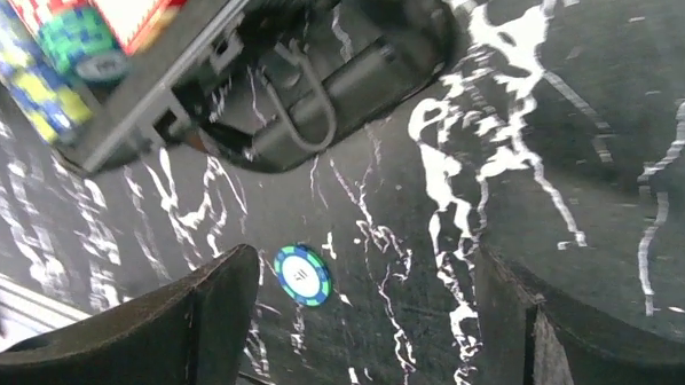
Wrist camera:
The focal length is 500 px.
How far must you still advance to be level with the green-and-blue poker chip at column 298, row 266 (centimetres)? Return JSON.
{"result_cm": 7.6}

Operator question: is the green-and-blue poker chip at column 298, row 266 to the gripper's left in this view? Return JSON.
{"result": true}

